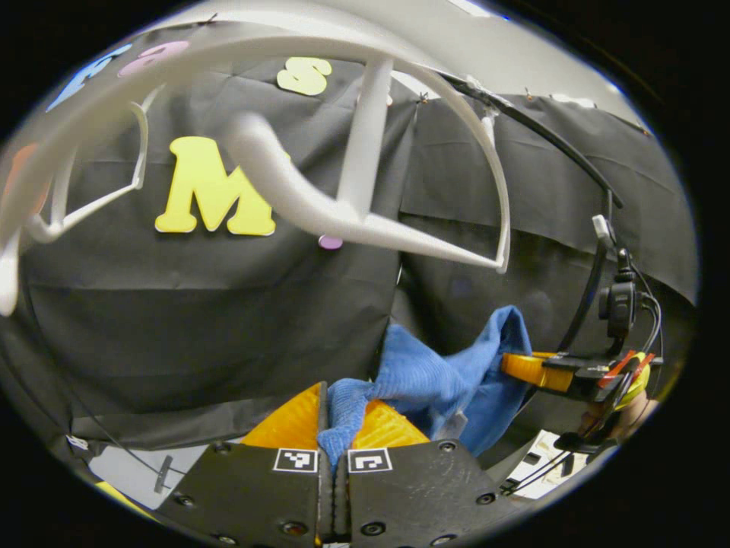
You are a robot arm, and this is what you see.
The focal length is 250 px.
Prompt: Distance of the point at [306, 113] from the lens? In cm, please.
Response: The camera is 55.2 cm from the point at [306, 113].

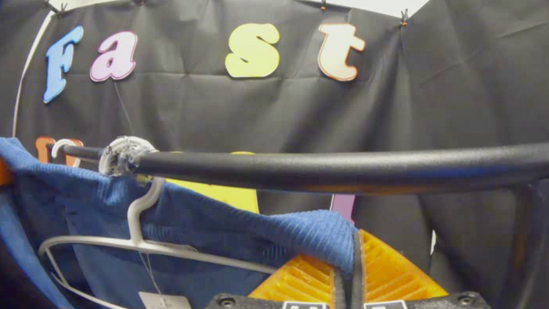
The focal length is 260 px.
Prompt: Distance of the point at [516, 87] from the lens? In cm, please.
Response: The camera is 31.7 cm from the point at [516, 87].

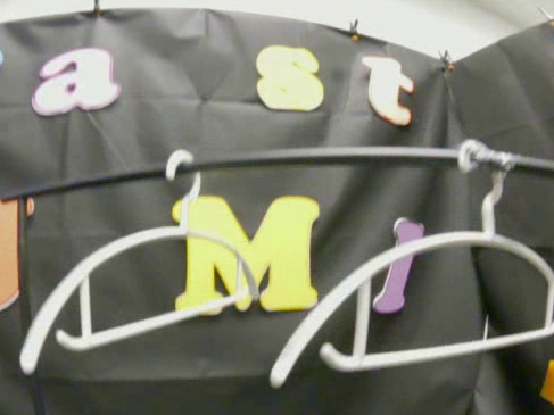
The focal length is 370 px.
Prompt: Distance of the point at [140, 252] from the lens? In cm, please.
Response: The camera is 70.7 cm from the point at [140, 252].

